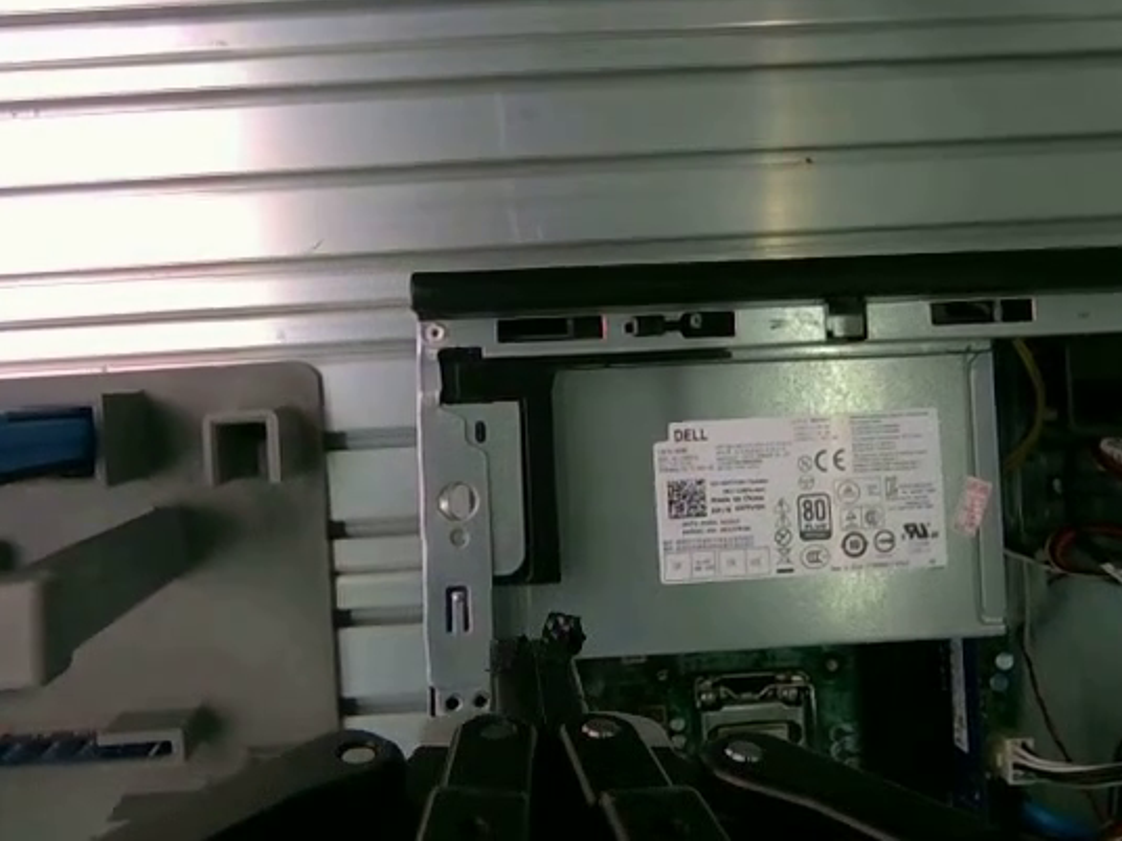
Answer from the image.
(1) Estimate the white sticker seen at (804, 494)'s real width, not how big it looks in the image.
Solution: 4.1 centimeters or so.
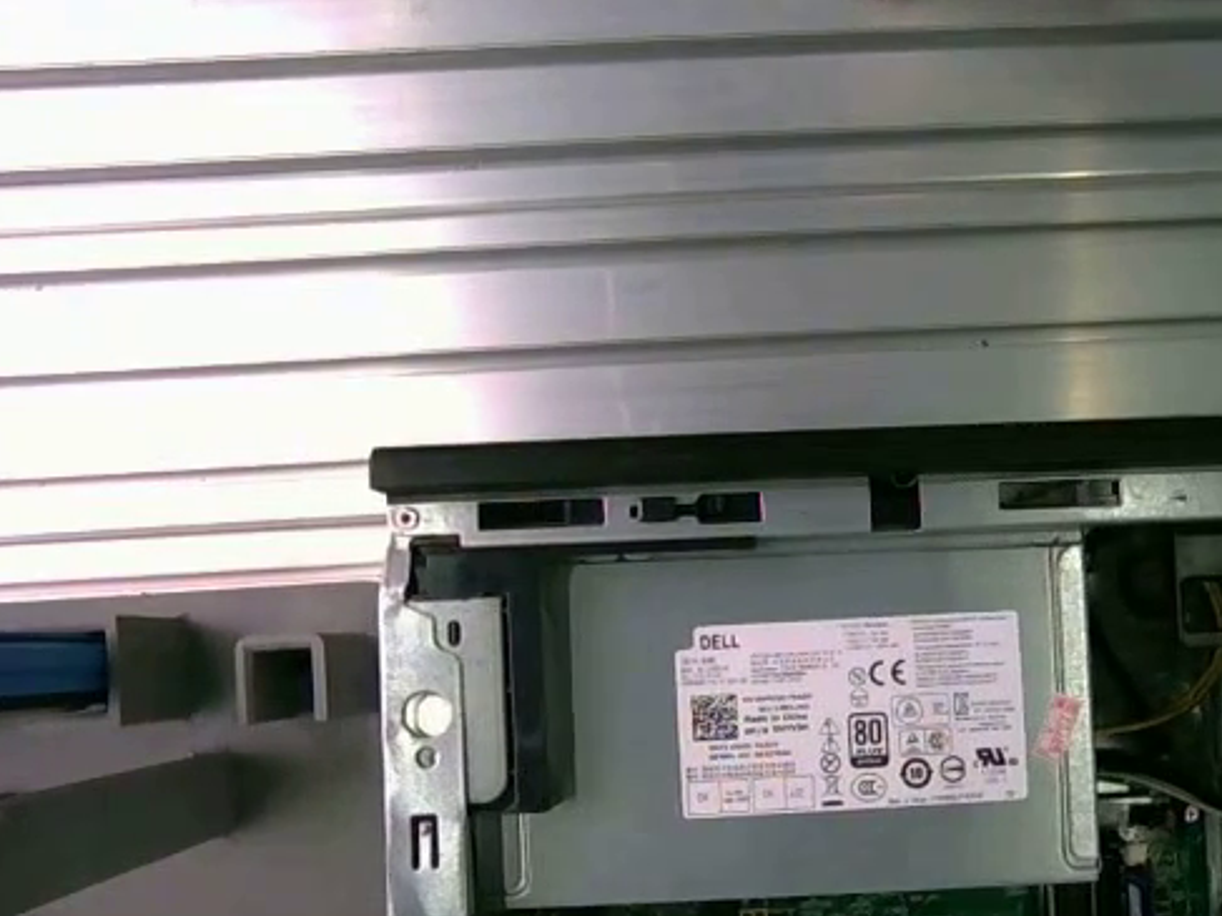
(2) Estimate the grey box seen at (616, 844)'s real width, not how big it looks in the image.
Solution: 7.6 centimeters or so.
